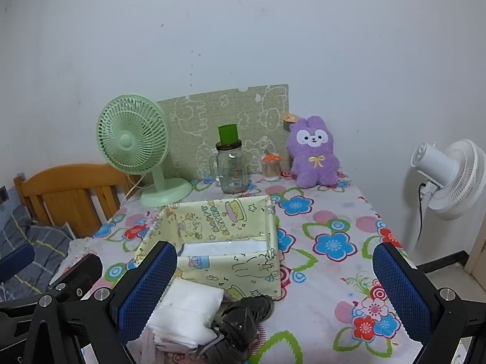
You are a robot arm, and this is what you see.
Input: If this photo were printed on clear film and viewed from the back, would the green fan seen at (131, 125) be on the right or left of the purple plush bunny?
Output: right
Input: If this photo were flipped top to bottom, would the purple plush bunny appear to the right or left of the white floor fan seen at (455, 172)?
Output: left
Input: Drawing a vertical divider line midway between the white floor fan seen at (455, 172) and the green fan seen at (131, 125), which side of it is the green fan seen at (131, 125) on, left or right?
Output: left
